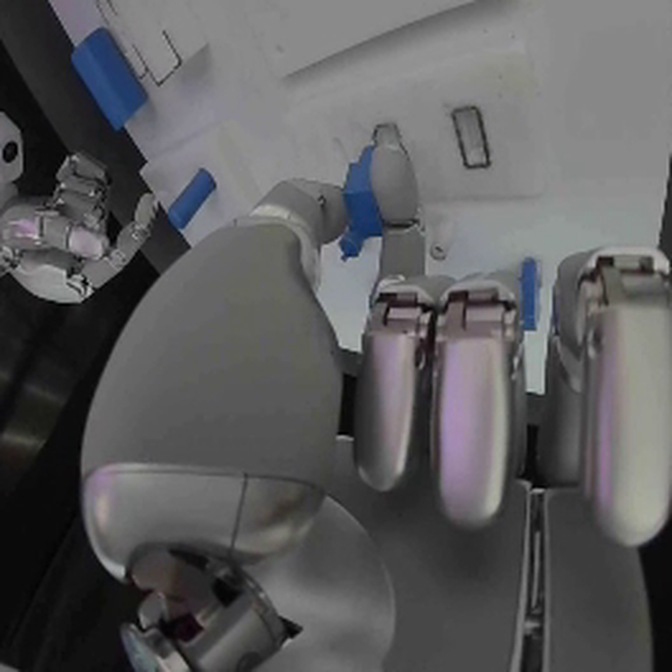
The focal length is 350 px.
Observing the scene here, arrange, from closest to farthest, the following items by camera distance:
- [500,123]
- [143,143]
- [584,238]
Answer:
[500,123] → [584,238] → [143,143]

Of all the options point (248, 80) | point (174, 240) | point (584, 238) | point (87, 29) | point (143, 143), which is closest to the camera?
point (584, 238)

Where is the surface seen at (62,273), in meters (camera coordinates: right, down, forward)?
(-0.231, -0.030, 0.232)

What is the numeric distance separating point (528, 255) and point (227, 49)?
0.575 feet

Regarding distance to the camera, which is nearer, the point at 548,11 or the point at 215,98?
the point at 548,11

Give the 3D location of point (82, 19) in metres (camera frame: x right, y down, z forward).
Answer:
(-0.206, -0.186, 0.172)

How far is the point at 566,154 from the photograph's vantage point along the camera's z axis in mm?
102

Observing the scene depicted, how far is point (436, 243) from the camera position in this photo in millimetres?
155

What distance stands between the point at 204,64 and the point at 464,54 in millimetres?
146

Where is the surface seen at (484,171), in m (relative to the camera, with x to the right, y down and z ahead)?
(0.059, -0.050, 0.119)

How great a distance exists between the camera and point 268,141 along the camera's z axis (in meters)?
0.18

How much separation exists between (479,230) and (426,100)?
0.06 meters

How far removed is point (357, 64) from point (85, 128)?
15.87 inches

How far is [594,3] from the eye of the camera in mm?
61

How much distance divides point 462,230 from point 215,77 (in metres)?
0.15

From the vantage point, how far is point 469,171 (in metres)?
0.12

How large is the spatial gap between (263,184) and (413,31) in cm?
13.7

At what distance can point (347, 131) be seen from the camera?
5.41 inches

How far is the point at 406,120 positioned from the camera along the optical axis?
0.12 m

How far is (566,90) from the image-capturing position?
0.09 meters

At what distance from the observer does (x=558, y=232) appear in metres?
0.13

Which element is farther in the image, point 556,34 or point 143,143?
point 143,143

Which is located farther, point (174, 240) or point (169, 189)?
point (174, 240)
